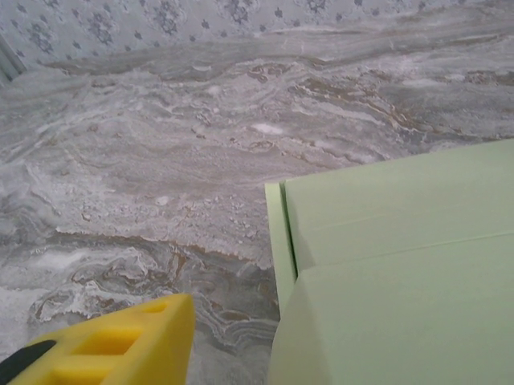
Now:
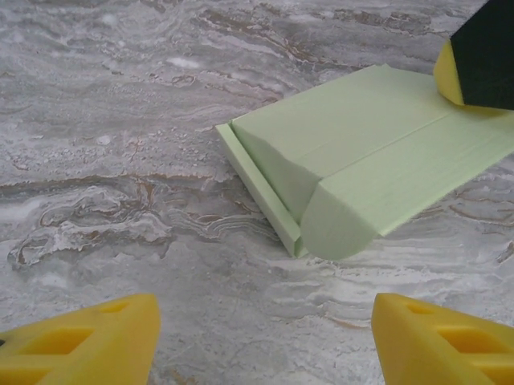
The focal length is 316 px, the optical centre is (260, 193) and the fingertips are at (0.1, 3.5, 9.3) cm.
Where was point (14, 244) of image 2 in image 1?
[42, 294]
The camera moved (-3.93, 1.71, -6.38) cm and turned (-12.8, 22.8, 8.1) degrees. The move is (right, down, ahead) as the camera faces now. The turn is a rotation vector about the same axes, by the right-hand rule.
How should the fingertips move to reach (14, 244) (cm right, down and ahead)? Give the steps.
Match in image 1: (42, 294)
Lens distortion: small
Corrected for the turn = (42, 294) rotated by (12.8, -22.8, -8.1) degrees = (-177, 300)
Shift in x = -177 − 14 = -191 px
Pixels from centre = -177 − 260 = -437 px
Depth = (focal length × move right − pixels from centre × move ahead) / shift = (316 × (-3.93) − (-437) × (-6.38)) / (-191) = (-1241.88 − 2788.06) / (-191) = -4029.94 / (-191) = 21.1 cm
Right of the camera ≈ -16.7 cm
Down from the camera ≈ 3.5 cm
From the fingertips = (right, down, depth) − fingertips = (-16.7, 3.5, 21.1) − (0.1, 3.5, 9.3) = (-16.8, 0.0, 11.8) cm
If I closed now, would that point be between the fingertips? no
